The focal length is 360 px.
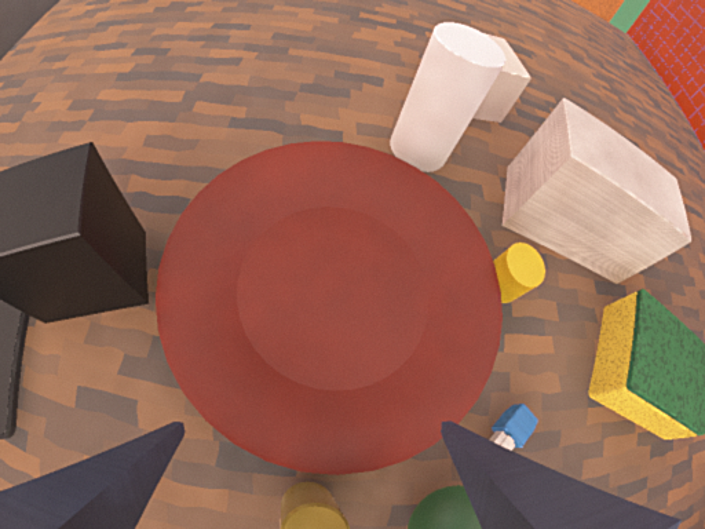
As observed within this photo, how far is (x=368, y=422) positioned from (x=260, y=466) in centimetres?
5.4

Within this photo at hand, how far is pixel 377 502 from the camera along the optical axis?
147 mm

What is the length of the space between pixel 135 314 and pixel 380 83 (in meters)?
0.235

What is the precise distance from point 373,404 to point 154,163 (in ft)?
0.616

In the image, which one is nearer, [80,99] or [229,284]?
[229,284]

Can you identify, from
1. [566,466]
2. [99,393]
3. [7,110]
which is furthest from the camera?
[7,110]

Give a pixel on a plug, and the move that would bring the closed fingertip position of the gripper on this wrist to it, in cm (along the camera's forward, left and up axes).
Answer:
[514,427], offset (3.9, -9.7, -2.2)

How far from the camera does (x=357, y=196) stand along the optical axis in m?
0.203

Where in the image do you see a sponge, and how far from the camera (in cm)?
[650, 368], 15.9 cm

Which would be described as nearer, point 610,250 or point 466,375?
point 466,375

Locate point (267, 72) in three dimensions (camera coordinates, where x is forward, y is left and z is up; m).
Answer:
(0.245, 0.064, 0.146)

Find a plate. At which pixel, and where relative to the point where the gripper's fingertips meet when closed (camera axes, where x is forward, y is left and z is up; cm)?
(328, 307), offset (5.8, -0.3, 3.9)

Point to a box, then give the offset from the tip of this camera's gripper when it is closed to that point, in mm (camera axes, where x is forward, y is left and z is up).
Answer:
(69, 239), offset (-25, 79, 69)

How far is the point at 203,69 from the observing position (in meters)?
0.237

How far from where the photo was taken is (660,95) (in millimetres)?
436

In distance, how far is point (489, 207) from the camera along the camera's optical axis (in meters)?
0.229

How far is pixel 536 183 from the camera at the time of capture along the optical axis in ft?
0.622

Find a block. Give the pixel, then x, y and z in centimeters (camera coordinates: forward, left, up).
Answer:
[594,196], at (17.0, -13.6, 3.8)

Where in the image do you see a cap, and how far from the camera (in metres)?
(518, 270), 0.179 metres

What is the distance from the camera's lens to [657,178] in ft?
0.565

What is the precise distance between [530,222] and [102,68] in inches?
13.88

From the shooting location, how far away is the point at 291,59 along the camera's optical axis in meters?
0.255

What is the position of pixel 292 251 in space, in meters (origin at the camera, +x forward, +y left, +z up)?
(0.186, 0.031, 0.007)
